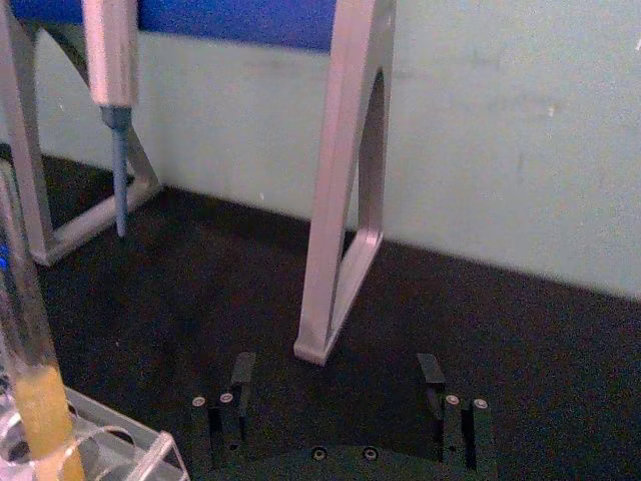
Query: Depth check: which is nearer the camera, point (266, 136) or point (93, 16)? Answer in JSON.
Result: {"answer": "point (93, 16)"}
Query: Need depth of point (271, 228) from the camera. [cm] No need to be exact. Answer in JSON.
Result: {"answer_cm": 43}
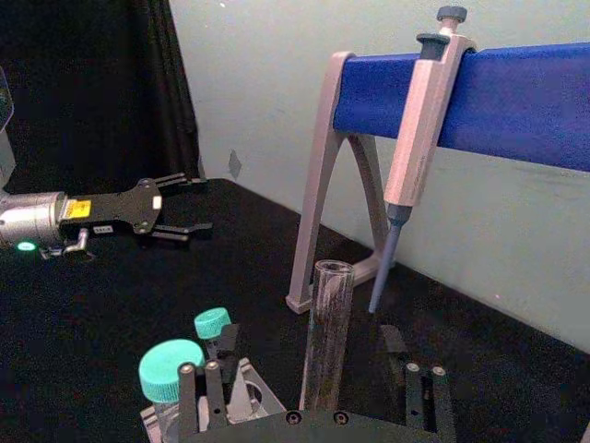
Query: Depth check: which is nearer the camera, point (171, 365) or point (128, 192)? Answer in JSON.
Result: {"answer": "point (171, 365)"}
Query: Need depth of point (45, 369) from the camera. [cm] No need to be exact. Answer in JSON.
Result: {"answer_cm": 36}
